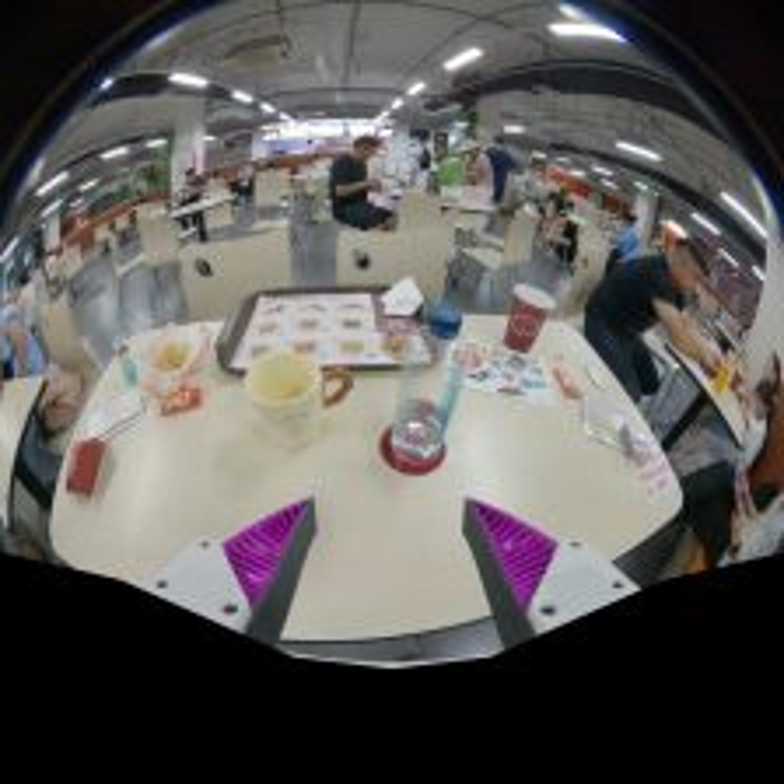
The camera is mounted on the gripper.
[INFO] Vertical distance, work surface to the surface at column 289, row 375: 2.8 inches
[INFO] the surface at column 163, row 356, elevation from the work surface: 1.6 inches
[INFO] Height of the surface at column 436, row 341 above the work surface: 7.3 inches
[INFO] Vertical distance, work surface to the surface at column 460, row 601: 0.0 inches
